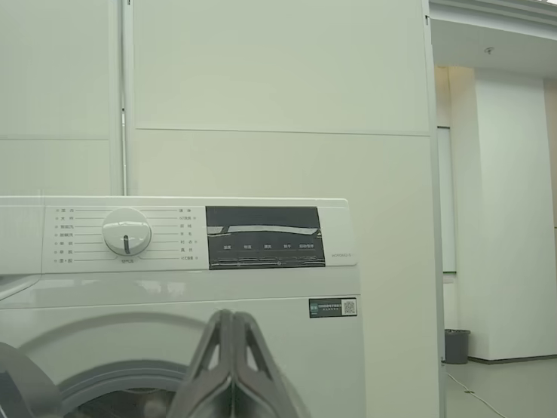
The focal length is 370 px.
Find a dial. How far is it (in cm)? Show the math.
Location: (125, 232)
Edge pixels: (112, 210), (140, 252)
Span in pixels = sqrt((140 - 112)^2 + (252 - 210)^2) = 50 px
Real span: about 5.3 cm
Distance = focal length * real span / span in pixels = 370 * 5.3 / 50 = 39.2 cm
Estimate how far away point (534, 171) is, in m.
2.578
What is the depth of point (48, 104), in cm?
81.3
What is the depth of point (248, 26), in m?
0.890
